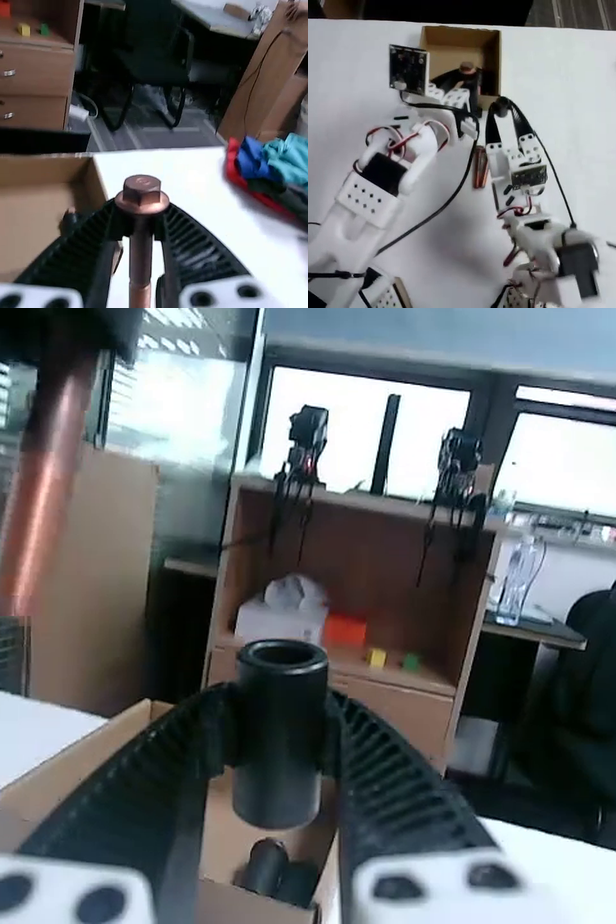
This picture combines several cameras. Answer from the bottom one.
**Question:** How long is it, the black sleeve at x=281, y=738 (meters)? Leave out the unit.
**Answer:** 0.044

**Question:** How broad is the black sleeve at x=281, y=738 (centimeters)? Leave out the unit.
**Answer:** 1.8

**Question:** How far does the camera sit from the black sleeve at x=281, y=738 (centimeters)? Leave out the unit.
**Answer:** 12.7

